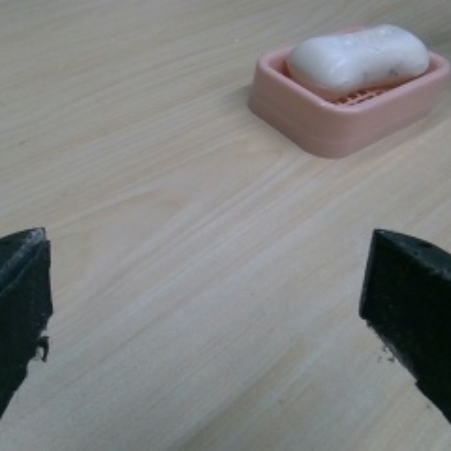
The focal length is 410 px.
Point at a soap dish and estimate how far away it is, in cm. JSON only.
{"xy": [339, 128], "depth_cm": 24.5}
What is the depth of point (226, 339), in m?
0.178
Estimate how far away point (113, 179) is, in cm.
24.2
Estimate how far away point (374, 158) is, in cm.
26.0
